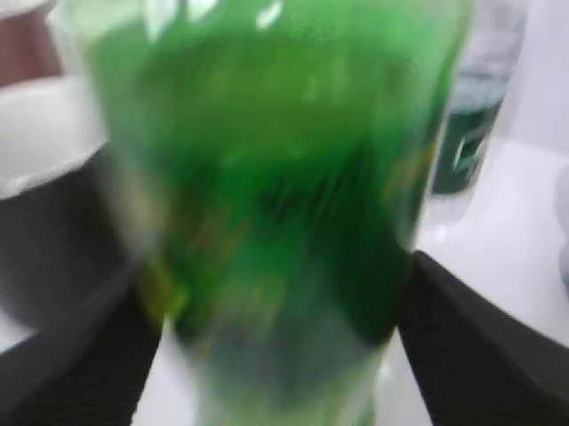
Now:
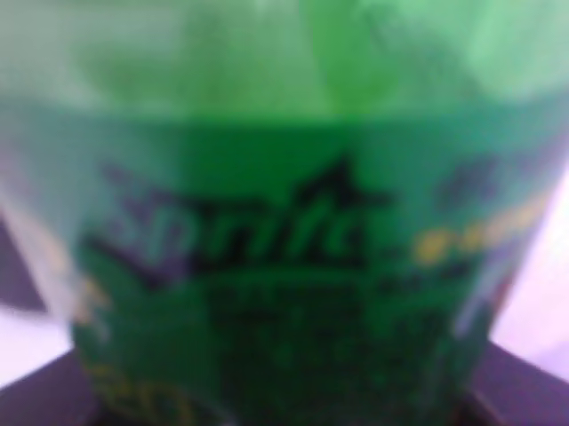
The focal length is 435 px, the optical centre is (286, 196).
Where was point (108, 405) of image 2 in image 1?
on the gripper
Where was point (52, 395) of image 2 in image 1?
on the gripper
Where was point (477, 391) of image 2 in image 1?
on the gripper
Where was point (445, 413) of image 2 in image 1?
on the gripper
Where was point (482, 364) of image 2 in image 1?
on the gripper
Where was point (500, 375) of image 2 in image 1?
on the gripper
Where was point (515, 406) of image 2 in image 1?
on the gripper
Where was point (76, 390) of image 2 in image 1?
on the gripper
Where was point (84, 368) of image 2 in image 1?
on the gripper
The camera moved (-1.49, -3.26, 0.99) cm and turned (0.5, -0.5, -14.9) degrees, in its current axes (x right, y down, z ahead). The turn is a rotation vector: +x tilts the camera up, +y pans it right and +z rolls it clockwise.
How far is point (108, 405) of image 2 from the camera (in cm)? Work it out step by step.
Match in image 1: it moves with the camera, so can't triangulate
Depth ~ 5.9 cm
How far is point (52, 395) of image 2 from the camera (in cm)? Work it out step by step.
Match in image 1: it moves with the camera, so can't triangulate
Depth ~ 6.2 cm
